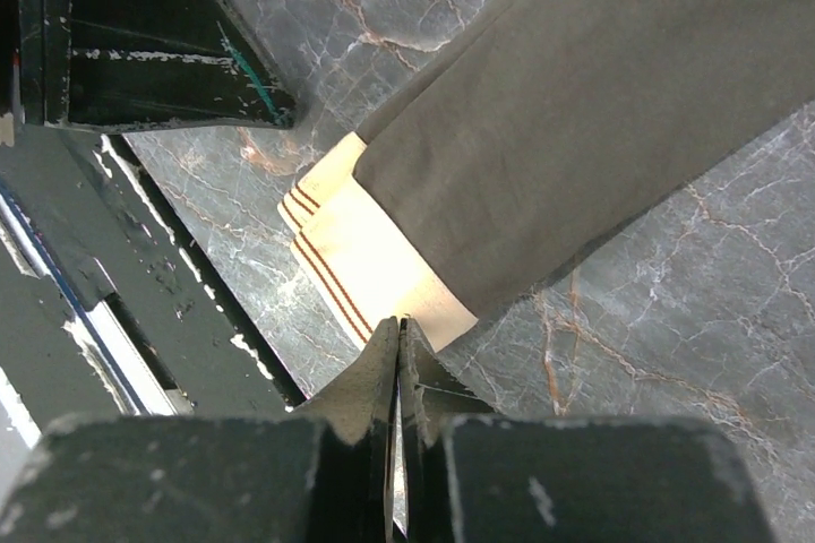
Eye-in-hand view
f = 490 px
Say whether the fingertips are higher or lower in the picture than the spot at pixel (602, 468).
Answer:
The fingertips are higher in the picture.
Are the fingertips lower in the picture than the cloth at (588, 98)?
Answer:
Yes.
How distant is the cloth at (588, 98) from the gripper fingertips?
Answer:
Something like 10 centimetres.
